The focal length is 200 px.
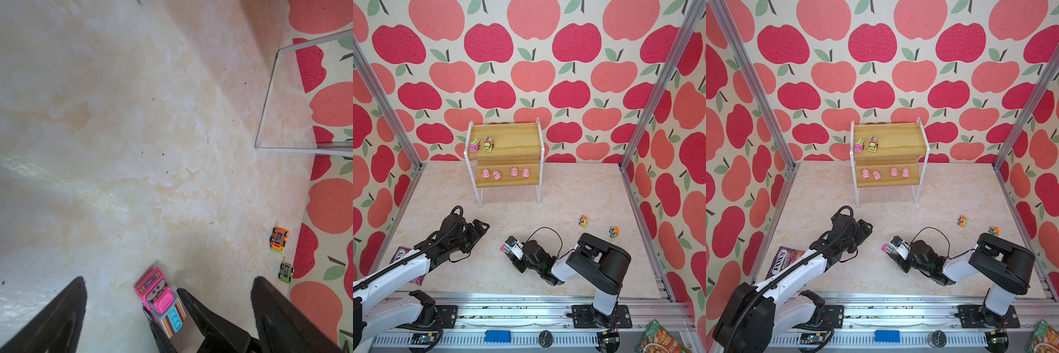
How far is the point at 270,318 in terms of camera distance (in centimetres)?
8.1

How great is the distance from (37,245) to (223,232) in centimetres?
24.4

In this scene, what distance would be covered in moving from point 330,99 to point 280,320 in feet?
2.314

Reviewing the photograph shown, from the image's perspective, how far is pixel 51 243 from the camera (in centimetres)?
13.5

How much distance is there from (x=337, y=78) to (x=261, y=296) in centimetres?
64.9

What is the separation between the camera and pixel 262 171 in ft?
1.296

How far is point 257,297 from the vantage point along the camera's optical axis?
9.3cm

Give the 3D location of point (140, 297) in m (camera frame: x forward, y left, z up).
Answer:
(0.192, 0.036, -0.110)

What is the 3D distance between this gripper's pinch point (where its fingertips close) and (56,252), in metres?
0.092

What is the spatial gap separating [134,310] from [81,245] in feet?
0.298

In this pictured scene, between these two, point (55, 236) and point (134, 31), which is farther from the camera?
point (134, 31)

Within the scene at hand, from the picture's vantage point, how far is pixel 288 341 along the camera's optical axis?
0.232 ft

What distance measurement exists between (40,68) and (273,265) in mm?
568

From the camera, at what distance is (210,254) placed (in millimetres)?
284

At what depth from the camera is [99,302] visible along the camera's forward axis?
166 millimetres

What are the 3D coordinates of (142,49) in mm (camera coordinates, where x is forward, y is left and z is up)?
(173, 31, 106)

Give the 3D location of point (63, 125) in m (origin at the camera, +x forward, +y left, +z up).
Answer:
(0.134, 0.078, 0.033)

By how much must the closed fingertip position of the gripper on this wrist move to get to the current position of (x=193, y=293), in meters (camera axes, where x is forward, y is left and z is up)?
(0.166, -0.024, -0.094)

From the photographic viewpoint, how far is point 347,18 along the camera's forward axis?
0.402 m

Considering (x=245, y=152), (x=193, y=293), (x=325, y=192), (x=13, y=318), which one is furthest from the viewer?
(x=325, y=192)

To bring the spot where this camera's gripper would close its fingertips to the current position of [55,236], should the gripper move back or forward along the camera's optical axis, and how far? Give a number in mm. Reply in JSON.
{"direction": "forward", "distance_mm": 40}

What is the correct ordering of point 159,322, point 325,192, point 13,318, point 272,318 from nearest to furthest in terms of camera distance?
point 272,318 < point 13,318 < point 159,322 < point 325,192

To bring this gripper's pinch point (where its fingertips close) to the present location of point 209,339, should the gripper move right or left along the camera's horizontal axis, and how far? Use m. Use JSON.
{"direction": "right", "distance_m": 0.034}

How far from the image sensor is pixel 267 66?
1.216ft

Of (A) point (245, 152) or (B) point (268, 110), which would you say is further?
(B) point (268, 110)

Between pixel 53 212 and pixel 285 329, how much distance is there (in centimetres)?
14.1

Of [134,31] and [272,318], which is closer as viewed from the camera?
[272,318]
